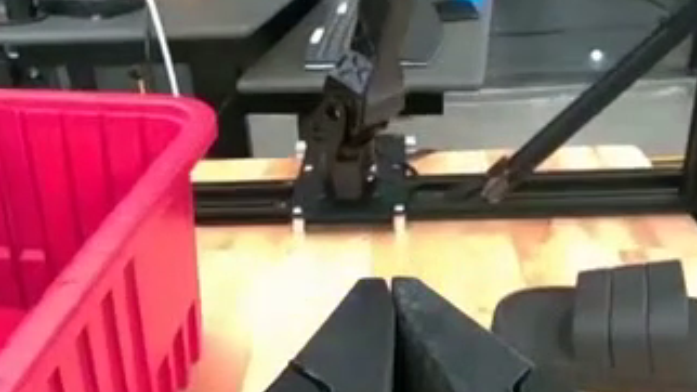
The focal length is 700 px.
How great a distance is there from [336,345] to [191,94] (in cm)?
104.9

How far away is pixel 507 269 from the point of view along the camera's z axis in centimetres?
67.3

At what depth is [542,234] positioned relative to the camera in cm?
72.8

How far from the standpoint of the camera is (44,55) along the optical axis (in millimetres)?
1090

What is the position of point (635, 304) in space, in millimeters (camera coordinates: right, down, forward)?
(203, 77, 507)

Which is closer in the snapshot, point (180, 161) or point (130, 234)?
point (130, 234)

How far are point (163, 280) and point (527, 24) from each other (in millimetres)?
3607

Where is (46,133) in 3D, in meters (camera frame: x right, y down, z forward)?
(-0.240, -0.050, 0.541)

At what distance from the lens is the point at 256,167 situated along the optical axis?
91.0 centimetres

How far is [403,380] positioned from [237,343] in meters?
0.529

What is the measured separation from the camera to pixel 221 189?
840 mm

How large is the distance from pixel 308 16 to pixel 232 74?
12.34 inches

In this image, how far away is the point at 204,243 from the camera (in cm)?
74.4

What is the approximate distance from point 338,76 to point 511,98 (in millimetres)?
2866

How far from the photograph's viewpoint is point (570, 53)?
3712 millimetres

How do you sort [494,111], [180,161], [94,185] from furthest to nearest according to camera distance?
[494,111], [94,185], [180,161]

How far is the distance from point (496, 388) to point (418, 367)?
0.037 feet

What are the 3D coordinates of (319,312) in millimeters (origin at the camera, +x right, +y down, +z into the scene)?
(-27, 104, 626)

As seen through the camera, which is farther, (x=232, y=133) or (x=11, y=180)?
(x=232, y=133)

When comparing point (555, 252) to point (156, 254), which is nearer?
point (156, 254)

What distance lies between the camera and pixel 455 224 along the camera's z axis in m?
0.755

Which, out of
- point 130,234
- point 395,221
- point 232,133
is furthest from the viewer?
point 232,133

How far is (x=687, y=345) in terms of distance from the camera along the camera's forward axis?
0.485m
